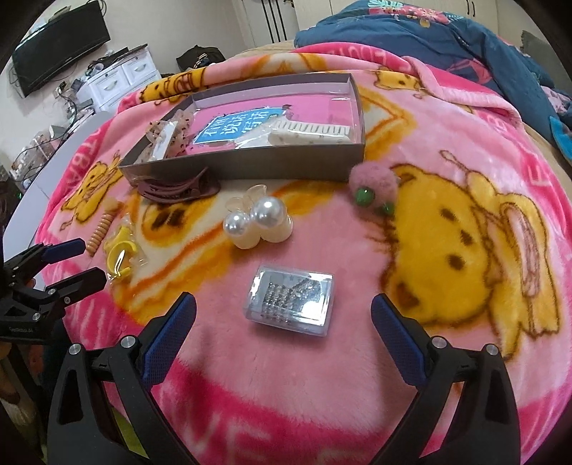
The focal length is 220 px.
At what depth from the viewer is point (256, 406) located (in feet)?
0.307

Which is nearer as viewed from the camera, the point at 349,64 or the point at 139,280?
the point at 139,280

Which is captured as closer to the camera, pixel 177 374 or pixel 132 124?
pixel 177 374

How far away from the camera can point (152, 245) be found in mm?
175

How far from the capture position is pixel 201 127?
30.4 centimetres

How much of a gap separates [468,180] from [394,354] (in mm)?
186

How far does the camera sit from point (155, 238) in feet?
0.586

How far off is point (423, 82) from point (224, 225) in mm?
427

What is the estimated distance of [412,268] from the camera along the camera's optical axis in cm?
12.5

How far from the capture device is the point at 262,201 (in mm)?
139

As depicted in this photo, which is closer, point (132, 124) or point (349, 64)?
point (349, 64)

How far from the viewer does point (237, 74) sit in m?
0.387

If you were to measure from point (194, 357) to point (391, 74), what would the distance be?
1.674 feet

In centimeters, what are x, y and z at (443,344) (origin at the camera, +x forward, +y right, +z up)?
(6.1, 6.2, -4.2)

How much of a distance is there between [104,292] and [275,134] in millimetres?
222

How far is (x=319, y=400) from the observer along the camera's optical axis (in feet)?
0.298

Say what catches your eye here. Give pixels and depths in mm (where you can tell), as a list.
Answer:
- pearl hair tie [257, 223]
- pink pompom [371, 184]: 145 mm

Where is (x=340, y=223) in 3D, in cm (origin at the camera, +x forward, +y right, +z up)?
(15.8, 4.1, 0.9)
